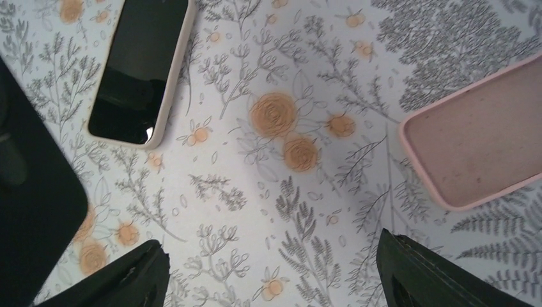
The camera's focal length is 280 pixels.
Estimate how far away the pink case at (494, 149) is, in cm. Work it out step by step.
Actual span ≈ 7.7 cm
Edges: (466, 87), (513, 190)
Apparent span = √((513 - 466)² + (190 - 87)²) = 113 px
Depth = focal length · actual span / apparent span = 280 · 7.7 / 113 = 19.1 cm
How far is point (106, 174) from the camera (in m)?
0.251
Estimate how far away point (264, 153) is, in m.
0.226
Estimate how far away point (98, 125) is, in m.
0.247
